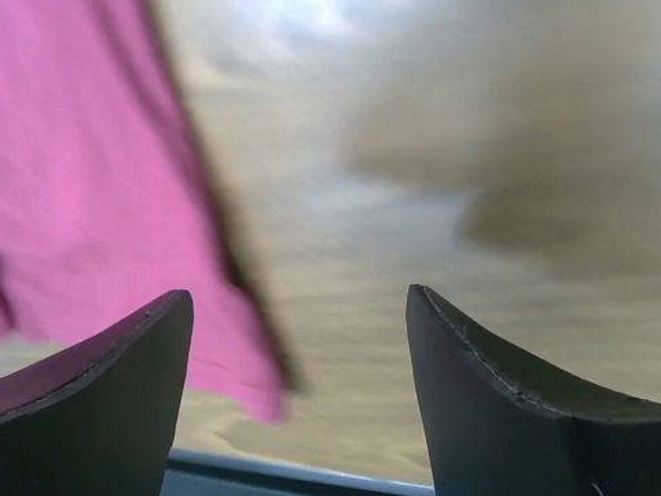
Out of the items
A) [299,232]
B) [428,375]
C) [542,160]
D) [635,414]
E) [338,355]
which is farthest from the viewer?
[338,355]

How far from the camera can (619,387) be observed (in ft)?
0.551

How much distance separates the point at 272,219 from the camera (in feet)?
0.645

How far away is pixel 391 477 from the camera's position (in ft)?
0.780

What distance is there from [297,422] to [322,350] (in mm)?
51

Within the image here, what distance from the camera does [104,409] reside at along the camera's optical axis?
89 millimetres

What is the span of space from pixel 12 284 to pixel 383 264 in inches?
9.17

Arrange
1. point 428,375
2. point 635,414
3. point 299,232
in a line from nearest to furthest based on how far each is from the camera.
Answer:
1. point 635,414
2. point 428,375
3. point 299,232

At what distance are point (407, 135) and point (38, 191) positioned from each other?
0.187 meters

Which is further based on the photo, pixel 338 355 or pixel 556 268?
pixel 338 355

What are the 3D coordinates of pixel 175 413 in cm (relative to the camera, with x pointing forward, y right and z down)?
(13.1, -3.8, 4.0)

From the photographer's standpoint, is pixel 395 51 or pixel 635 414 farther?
pixel 395 51

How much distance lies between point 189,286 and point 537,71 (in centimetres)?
16.3

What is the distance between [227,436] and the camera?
0.281m

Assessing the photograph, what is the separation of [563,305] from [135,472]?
0.410ft

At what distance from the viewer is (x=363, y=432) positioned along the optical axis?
231 millimetres

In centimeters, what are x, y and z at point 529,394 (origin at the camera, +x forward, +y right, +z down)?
(7.7, 2.8, 2.1)

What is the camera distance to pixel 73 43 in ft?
0.650

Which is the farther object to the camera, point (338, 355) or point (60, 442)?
point (338, 355)

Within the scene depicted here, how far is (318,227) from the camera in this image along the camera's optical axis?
0.621 ft

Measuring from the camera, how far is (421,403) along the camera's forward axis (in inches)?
5.27

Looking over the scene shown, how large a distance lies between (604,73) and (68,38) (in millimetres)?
182

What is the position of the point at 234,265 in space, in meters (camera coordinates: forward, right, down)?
(0.218, -0.039, 0.007)
